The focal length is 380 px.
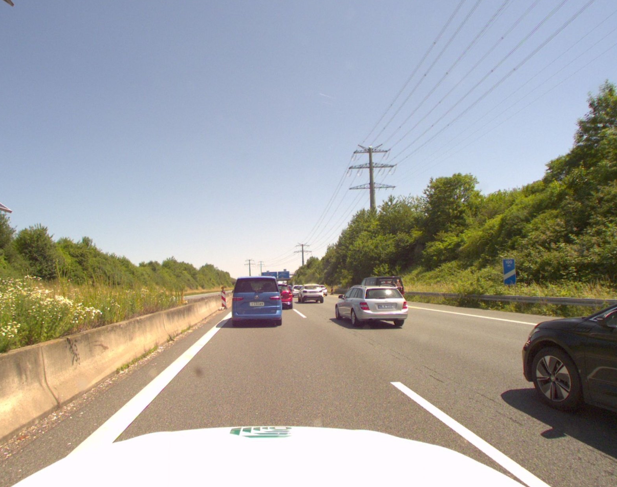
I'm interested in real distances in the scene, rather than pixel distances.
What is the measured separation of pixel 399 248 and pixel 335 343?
148 ft

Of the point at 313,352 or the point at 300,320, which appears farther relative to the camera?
the point at 300,320

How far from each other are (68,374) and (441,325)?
1187 centimetres

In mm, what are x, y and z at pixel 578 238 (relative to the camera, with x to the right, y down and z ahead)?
(13793, -119, 22172)

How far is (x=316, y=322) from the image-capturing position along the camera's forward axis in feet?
48.8

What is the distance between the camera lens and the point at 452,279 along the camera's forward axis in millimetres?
33587

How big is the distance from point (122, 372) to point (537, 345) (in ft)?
20.5

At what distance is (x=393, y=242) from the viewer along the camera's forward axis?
182ft

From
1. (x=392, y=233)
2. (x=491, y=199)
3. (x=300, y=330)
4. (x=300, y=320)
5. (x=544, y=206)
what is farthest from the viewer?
(x=392, y=233)

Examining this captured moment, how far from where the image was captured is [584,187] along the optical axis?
27.8 m

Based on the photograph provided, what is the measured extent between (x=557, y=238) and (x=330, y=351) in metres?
21.5

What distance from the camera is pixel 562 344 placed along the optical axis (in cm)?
480

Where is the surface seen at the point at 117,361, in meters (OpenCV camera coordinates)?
(-3.44, 2.09, 6.27)

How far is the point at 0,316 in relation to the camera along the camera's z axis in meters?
4.18

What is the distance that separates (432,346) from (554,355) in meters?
4.58

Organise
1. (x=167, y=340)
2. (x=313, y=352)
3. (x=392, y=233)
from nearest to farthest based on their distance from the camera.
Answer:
(x=313, y=352)
(x=167, y=340)
(x=392, y=233)

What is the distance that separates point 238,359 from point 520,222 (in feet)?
94.9

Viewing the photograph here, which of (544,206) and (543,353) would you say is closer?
(543,353)

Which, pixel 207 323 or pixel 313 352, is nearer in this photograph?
pixel 313 352

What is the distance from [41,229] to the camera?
1778 inches

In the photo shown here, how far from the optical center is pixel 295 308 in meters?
23.8

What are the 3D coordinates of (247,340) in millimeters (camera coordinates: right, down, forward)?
(-1723, 2641, 10182)

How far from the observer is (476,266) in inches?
1301
